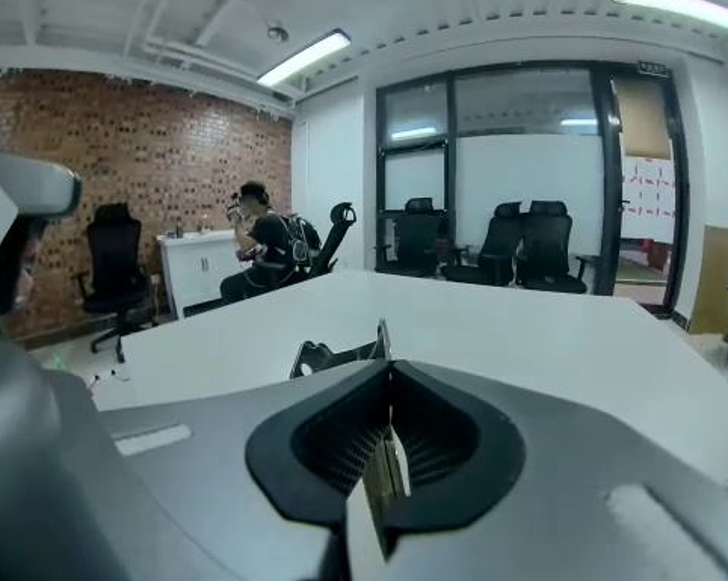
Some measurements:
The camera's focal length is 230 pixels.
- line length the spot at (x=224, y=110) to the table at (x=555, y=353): 3.4 m
